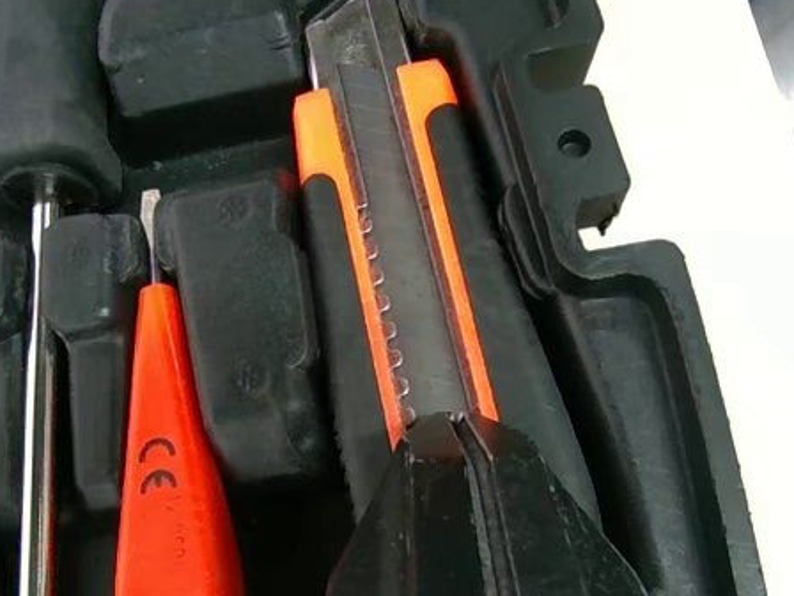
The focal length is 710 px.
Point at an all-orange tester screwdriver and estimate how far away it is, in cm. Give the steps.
Pixel: (172, 595)
Opposite edges: (118, 536), (235, 532)
Span in the image = sqrt((235 - 118)**2 + (536 - 532)**2) = 117 px
Actual span ~ 1.7 cm
Depth = focal length * actual span / span in the image = 710 * 1.7 / 117 = 10.3 cm
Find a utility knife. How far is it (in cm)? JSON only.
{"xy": [397, 311], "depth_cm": 10.9}
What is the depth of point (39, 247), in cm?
11.7
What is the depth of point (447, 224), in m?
0.111
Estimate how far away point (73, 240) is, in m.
0.116
